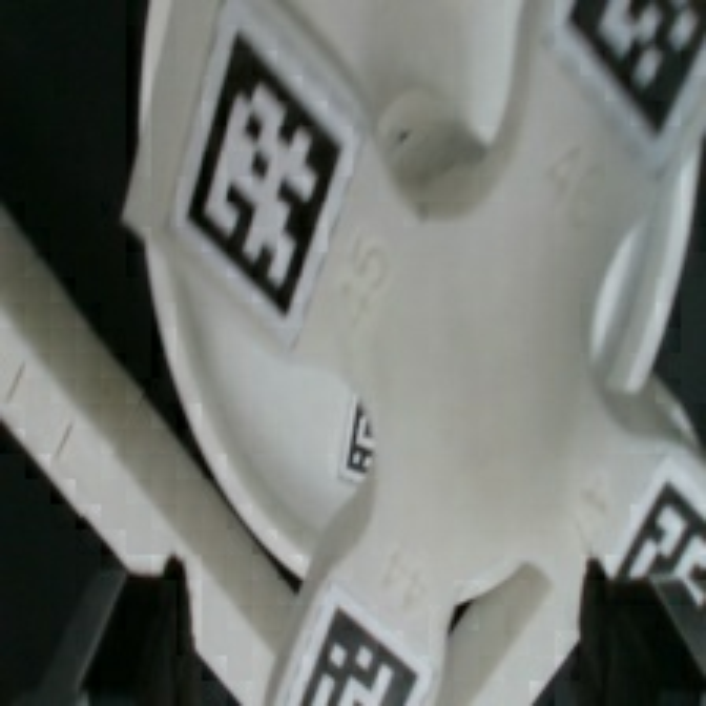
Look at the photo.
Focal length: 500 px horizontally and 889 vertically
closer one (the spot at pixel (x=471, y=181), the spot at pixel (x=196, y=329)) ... The spot at pixel (x=471, y=181).
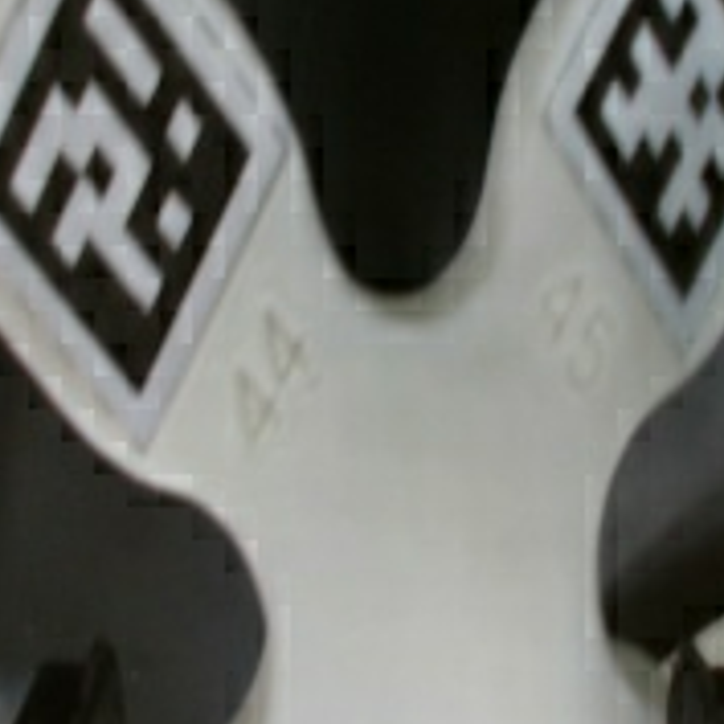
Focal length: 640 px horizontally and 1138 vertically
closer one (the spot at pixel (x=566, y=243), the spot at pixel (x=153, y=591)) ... The spot at pixel (x=566, y=243).
